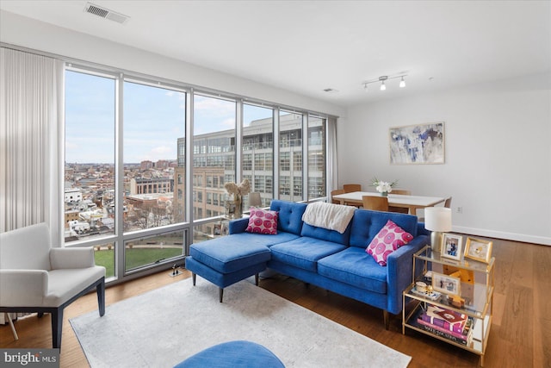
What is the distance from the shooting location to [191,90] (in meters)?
3.92

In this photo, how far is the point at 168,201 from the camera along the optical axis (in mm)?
3809

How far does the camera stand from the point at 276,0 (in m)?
2.39

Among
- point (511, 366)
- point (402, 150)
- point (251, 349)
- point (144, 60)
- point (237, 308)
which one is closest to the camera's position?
point (251, 349)

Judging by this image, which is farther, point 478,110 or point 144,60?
point 478,110

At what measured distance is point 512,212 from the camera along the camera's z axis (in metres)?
4.81

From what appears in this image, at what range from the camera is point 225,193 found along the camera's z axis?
441 centimetres

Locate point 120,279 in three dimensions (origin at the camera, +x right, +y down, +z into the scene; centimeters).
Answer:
(-187, 115, 328)

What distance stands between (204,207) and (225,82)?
196 cm

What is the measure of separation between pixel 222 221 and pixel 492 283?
313 cm

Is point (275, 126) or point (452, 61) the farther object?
point (275, 126)

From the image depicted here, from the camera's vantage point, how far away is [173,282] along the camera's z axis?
3268mm

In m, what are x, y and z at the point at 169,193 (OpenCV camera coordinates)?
(-1.49, 0.13, 3.82)

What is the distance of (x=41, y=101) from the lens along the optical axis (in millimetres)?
2678

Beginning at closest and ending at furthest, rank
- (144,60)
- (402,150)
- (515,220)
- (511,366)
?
(511,366)
(144,60)
(515,220)
(402,150)

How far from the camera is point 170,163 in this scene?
3.84m

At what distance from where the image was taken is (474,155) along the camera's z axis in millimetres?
5152

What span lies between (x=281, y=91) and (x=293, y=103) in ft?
1.19

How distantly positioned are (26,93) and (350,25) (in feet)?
10.7

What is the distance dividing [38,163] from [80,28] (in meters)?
1.45

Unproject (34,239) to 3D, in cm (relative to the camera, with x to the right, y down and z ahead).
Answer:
(-212, 48, 240)

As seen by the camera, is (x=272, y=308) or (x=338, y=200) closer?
(x=272, y=308)

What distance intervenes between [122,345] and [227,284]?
94cm
